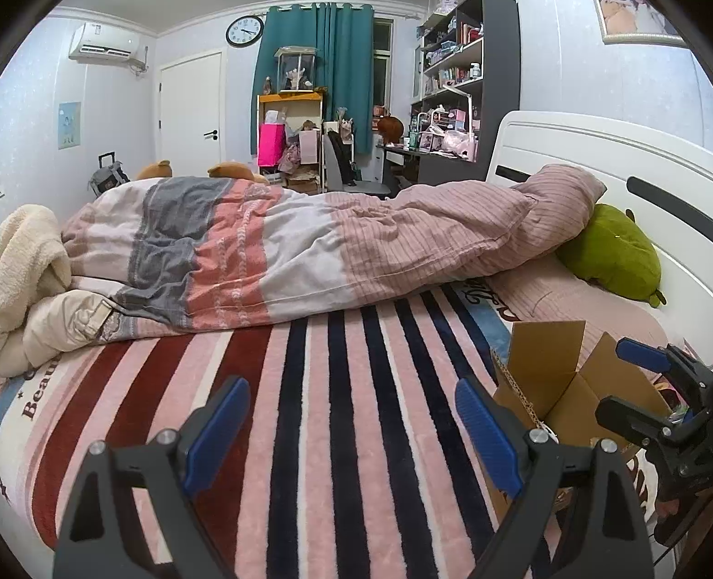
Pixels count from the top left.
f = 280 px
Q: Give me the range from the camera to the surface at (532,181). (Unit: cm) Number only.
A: 55.4
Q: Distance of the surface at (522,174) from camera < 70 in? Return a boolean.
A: true
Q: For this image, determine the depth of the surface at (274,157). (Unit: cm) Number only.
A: 224.7
